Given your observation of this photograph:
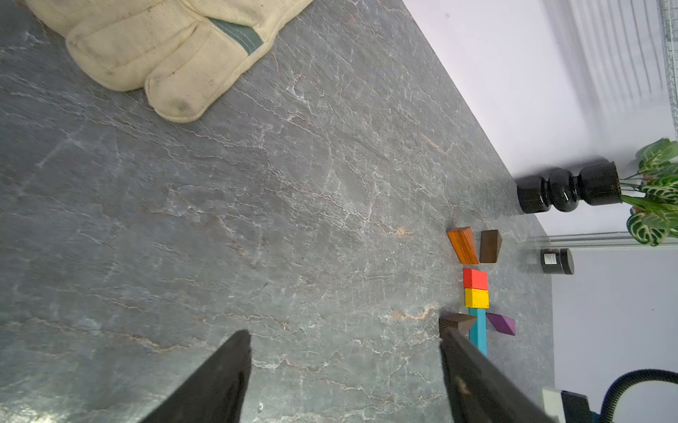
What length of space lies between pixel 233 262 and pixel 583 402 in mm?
422

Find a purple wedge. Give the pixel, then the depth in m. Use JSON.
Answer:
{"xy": [502, 324], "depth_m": 0.437}

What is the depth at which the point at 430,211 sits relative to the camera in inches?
15.02

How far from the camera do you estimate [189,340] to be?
171mm

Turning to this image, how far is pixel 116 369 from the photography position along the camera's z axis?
0.482ft

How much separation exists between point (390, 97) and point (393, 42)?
0.326 feet

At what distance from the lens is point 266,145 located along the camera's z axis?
0.227 meters

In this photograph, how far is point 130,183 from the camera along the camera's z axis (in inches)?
6.42

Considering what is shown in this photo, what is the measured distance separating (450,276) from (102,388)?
403 millimetres

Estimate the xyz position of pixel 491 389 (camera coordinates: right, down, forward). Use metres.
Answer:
(0.042, 0.048, 0.067)

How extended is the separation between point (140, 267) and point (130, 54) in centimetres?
13.6

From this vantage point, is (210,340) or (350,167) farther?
(350,167)

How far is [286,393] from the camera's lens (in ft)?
0.675

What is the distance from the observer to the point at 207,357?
17.5 centimetres

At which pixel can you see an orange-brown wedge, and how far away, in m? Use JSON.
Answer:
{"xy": [463, 244], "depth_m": 0.391}

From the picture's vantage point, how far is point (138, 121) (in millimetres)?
171

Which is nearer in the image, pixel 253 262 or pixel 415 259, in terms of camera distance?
pixel 253 262

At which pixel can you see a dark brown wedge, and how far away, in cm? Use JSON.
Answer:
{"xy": [490, 246], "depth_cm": 45.6}

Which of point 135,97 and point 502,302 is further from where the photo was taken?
point 502,302

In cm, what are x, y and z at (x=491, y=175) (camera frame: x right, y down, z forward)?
(34.8, -7.3, 55.6)
